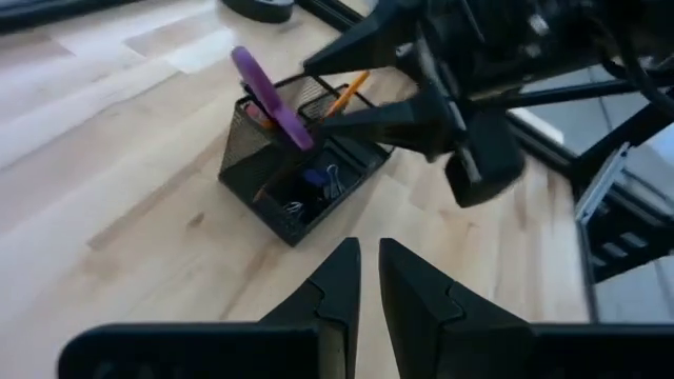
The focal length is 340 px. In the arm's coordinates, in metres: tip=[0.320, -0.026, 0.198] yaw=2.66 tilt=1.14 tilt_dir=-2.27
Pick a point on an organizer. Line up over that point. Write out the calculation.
Organizer: pixel (265, 190)
Going straight down, the gripper lands: below the image
Offset right in the image ≈ -0.013 m
Offset up in the image ≈ 0.157 m
Image right, in the arm's axes = (cos(yaw), sin(yaw)) = (cos(2.66), sin(2.66)) = (-0.886, 0.463)
Image up, in the arm's axes = (-sin(yaw), cos(yaw)) = (-0.463, -0.886)
Move = offset right × image right + offset up × image up = -0.013 × (-0.886, 0.463) + 0.157 × (-0.463, -0.886) = (-0.061, -0.145) m
Target = tip + move = (0.320, -0.026) + (-0.061, -0.145) = (0.259, -0.171) m
Length of the move = √((-0.061)² + (-0.145)²) = 0.157 m
Lined up before the move (within 0.02 m)? 0.157 ≥ 0.02, so no
